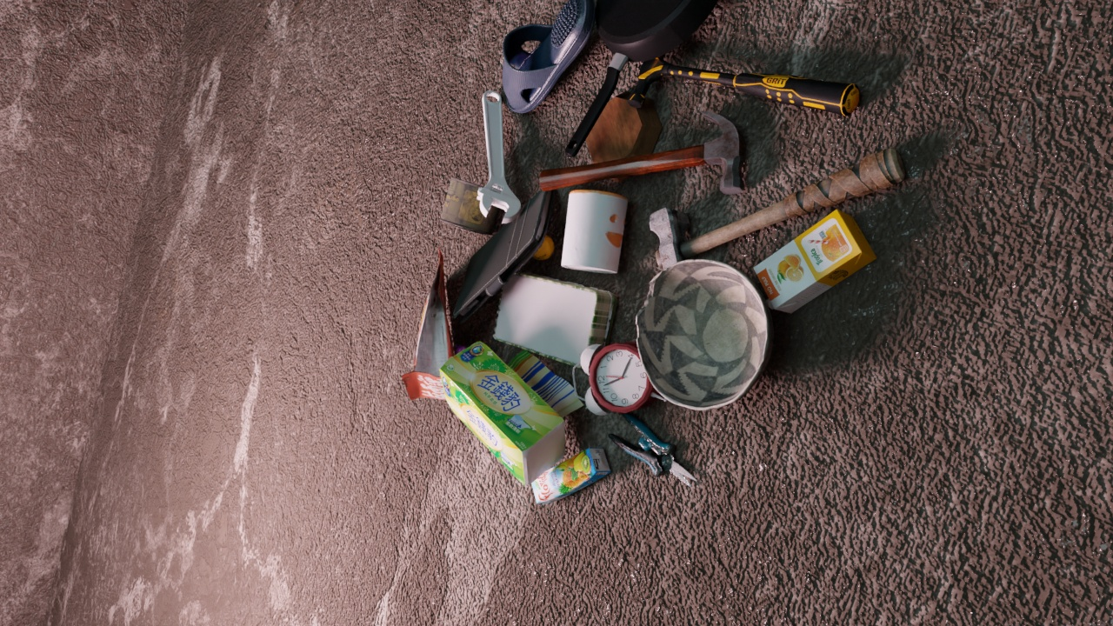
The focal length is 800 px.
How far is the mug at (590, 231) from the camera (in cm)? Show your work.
Opposite edges: (599, 190), (588, 271)
Physical span across the line of sight ≈ 11.4 cm
Span in pixels = sqrt((599 - 588)^2 + (271 - 190)^2) = 82 px
Distance = focal length * physical span / span in pixels = 800 * 11.4 / 82 = 111.2 cm
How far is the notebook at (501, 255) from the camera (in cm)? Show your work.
Opposite edges: (549, 206), (452, 310)
Physical span across the line of sight ≈ 22.0 cm
Span in pixels = sqrt((549 - 452)^2 + (310 - 206)^2) = 142 px
Distance = focal length * physical span / span in pixels = 800 * 22.0 / 142 = 123.9 cm
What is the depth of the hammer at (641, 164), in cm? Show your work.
Opposite edges: (538, 176), (742, 179)
Physical span across the line of sight ≈ 27.4 cm
Span in pixels = sqrt((742 - 538)^2 + (179 - 176)^2) = 204 px
Distance = focal length * physical span / span in pixels = 800 * 27.4 / 204 = 107.5 cm
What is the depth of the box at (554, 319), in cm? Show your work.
Opposite edges: (499, 306), (608, 332)
Physical span across the line of sight ≈ 16.6 cm
Span in pixels = sqrt((608 - 499)^2 + (332 - 306)^2) = 112 px
Distance = focal length * physical span / span in pixels = 800 * 16.6 / 112 = 118.6 cm
